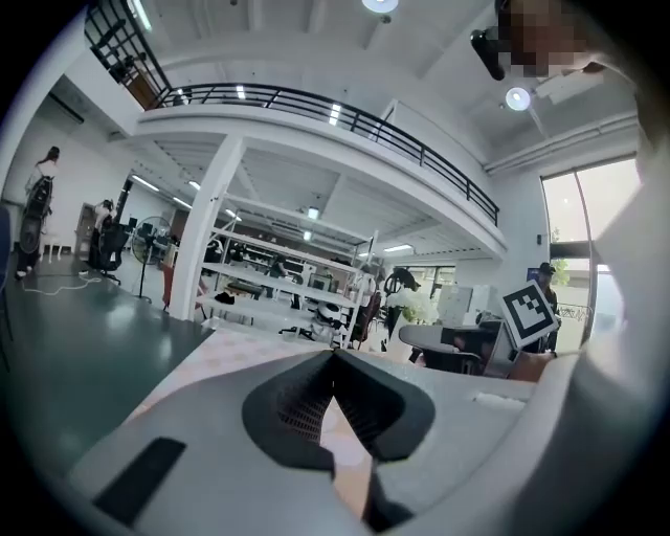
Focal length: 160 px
**Question:** The point at (x=214, y=191) further away than the point at (x=461, y=183)?
**Answer:** nope

**Question:** The point at (x=261, y=310) further away than the point at (x=255, y=339)?
**Answer:** yep

**Question:** The point at (x=398, y=180) further away than the point at (x=324, y=188)?
**Answer:** nope

**Question:** What's the distance from my viewpoint to the point at (x=472, y=219)? Round it.
**Answer:** The camera sees the point at (x=472, y=219) at a depth of 7 feet.

**Question:** how far is it the point at (x=472, y=219) to the point at (x=461, y=183)
Round it.
**Answer:** The point at (x=472, y=219) and the point at (x=461, y=183) sit about 3 feet from each other.

